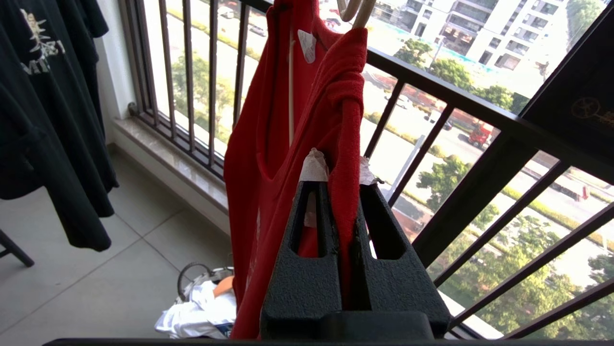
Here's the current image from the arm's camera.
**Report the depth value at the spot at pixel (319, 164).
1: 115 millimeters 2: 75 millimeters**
1

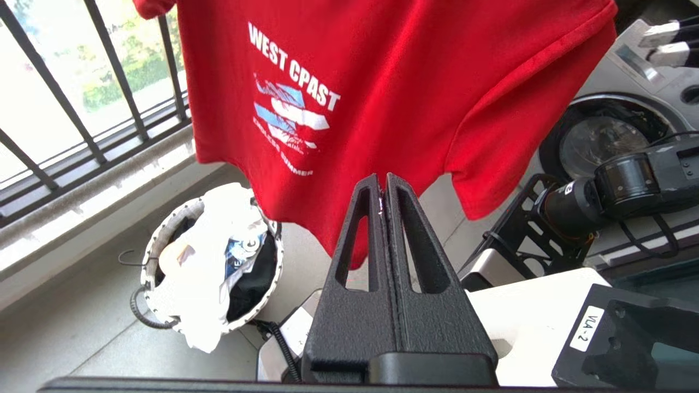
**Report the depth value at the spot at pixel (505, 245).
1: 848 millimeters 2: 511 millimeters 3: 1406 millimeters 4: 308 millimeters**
2

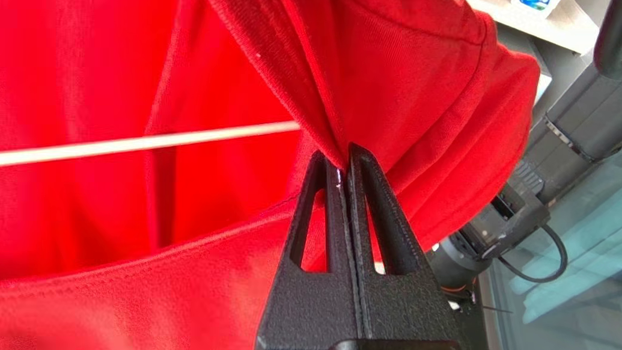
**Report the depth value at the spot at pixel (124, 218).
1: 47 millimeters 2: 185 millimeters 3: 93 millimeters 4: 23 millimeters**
2

